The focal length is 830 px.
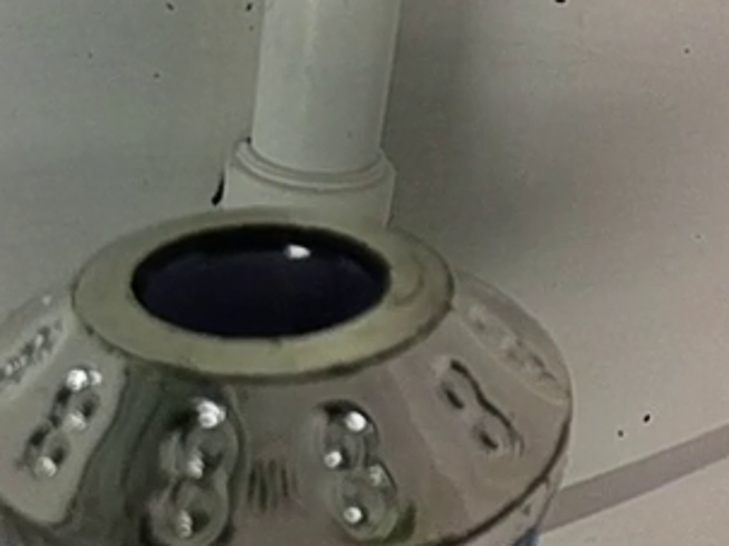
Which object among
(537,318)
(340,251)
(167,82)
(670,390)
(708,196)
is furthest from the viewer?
(670,390)

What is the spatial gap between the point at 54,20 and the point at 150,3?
1.9cm

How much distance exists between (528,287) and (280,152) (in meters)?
0.114

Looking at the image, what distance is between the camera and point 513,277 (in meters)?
0.240

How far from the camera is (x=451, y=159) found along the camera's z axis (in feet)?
0.674

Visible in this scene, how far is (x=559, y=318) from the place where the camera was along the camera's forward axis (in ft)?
0.857

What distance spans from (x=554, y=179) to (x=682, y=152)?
5.8 cm

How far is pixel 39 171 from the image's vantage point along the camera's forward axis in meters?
0.153

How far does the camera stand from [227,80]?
0.538ft

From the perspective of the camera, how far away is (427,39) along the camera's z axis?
0.184 meters

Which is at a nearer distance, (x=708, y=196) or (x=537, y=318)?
(x=537, y=318)

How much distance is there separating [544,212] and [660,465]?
0.610ft

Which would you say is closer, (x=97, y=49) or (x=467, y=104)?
(x=97, y=49)

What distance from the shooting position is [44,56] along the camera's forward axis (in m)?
0.142

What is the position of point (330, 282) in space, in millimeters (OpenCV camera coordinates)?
(-5, 1, 130)

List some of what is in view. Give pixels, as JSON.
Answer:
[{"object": "blue faucet", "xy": [265, 455]}]

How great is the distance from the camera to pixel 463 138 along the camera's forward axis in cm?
20.4

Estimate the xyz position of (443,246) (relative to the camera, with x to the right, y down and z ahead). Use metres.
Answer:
(0.021, -0.007, 0.219)
